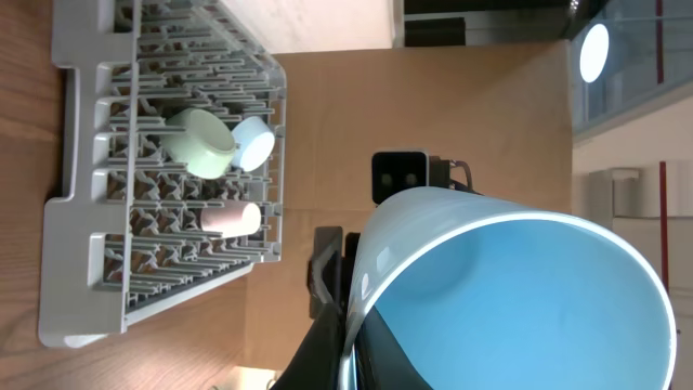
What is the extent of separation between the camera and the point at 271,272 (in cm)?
88.9

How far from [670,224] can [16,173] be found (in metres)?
3.466

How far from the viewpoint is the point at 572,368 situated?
0.380ft

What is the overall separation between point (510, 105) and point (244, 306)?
32.03 inches

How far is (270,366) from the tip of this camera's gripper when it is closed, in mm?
904

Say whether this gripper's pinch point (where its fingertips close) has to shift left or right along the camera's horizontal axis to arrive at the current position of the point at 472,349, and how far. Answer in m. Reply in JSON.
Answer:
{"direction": "right", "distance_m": 0.049}

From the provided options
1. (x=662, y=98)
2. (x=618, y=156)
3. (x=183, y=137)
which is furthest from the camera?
(x=618, y=156)

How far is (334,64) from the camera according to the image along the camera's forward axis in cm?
88.5

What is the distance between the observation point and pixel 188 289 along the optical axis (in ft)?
1.991

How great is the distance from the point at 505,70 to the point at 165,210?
2.551 ft

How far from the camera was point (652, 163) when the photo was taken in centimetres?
244.7

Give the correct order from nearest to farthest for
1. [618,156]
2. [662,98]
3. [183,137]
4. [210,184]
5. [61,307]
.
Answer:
[61,307]
[183,137]
[210,184]
[662,98]
[618,156]

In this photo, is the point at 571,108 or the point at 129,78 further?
the point at 571,108

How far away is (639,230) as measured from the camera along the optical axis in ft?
8.808

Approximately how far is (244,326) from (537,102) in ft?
2.945

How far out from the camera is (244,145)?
676 mm

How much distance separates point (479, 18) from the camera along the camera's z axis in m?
0.809

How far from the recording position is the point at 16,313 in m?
0.366

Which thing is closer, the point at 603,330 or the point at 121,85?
the point at 603,330

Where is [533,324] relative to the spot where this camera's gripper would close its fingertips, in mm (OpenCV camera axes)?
(69, 14, 33)

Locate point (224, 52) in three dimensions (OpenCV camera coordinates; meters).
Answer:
(-0.225, -0.258, 0.634)

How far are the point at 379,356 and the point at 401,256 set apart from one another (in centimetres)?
2.4

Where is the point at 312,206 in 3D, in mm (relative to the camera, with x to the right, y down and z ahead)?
(-91, 27, 877)

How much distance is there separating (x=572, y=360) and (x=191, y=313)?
691mm

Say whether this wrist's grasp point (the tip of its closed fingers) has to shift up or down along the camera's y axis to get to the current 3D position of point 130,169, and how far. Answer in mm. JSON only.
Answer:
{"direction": "up", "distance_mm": 62}

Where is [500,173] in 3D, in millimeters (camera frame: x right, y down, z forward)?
(350, -50, 810)

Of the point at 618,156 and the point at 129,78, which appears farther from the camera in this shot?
the point at 618,156
